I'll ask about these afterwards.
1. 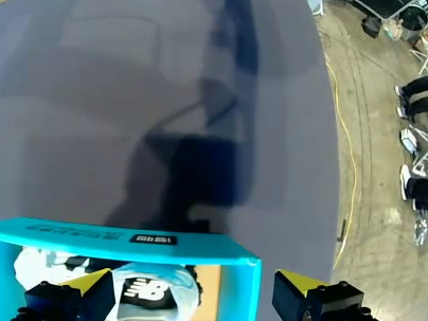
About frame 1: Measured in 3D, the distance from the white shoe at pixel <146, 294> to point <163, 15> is 20.0 inches.
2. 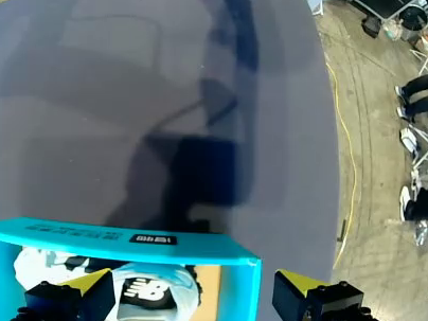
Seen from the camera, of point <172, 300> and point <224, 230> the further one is point <224, 230>.
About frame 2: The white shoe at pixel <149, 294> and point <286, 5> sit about 27.0 inches from each other.
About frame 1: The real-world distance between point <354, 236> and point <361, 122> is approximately 33.1 inches.
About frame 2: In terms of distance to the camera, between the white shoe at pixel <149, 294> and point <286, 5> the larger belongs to point <286, 5>.
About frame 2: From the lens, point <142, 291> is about 10.2 inches away.
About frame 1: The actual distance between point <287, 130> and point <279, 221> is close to 6.4 inches.
